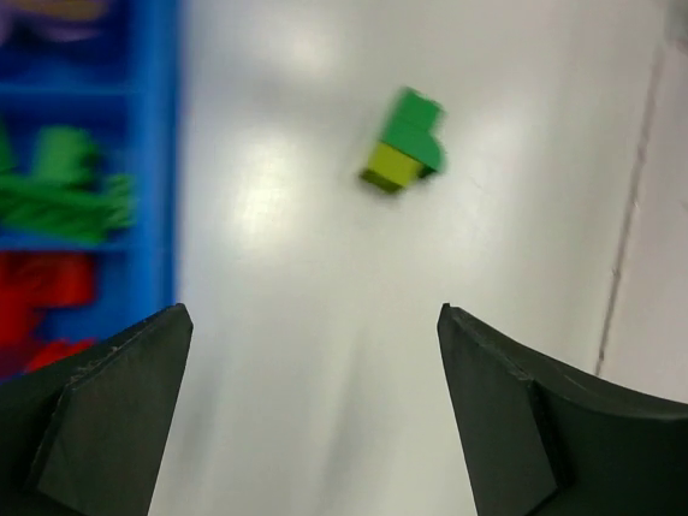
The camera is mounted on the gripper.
Hey, which is nearer the camera, the surface at (313, 60) or the surface at (100, 457)? The surface at (100, 457) is nearer the lens.
Taking depth into account, what's the distance between the surface at (223, 331) and the surface at (209, 75) (metres)? ~0.171 m
The surface at (614, 244) from the surface at (69, 426), distance (metres)? It's about 0.374 m.
How far from the surface at (100, 457) is the surface at (506, 297) (metres)? 0.299 m or so.
Is it more than 0.6 m from the camera to the surface at (209, 75)? Answer yes or no. no
